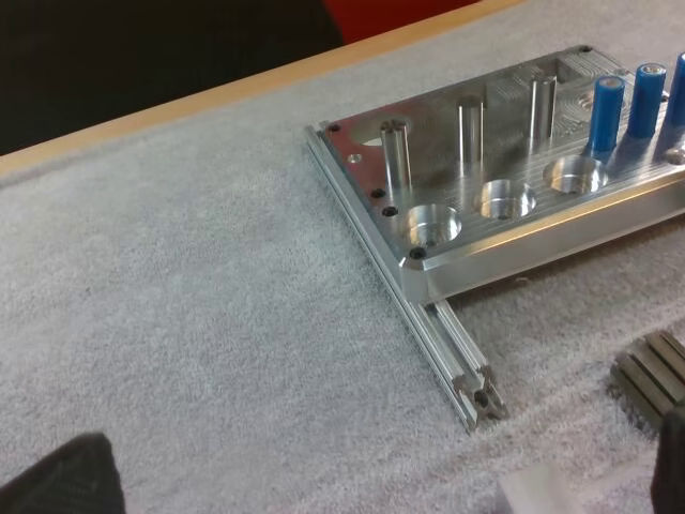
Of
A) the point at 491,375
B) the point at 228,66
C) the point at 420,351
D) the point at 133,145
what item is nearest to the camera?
the point at 491,375

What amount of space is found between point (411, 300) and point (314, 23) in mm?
719

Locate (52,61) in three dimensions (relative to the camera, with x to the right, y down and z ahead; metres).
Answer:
(-0.398, -0.273, 0.863)

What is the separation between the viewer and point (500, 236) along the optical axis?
0.388 meters

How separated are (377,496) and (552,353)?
0.133 metres

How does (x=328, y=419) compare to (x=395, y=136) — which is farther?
(x=395, y=136)

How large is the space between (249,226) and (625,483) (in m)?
0.316

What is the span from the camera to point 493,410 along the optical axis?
0.358 m

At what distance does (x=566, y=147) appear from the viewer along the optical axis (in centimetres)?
43.5

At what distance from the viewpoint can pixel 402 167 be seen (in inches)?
16.75

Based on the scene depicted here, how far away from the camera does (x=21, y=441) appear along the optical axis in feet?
1.278

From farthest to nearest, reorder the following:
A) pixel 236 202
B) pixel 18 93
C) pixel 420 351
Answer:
1. pixel 18 93
2. pixel 236 202
3. pixel 420 351

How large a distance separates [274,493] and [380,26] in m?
0.864

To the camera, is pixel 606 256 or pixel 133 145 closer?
pixel 606 256

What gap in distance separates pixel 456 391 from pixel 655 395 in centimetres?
9.9

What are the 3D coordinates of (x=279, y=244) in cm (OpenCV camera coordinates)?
(-5.7, -1.8, 48.8)

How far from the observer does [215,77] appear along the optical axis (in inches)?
38.33

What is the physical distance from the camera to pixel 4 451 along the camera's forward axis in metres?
0.386

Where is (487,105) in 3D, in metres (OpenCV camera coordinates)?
(0.101, -0.126, 0.504)

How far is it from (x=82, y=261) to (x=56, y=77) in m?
0.487

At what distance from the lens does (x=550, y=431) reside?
34.7 cm

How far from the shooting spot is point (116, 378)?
41.5cm
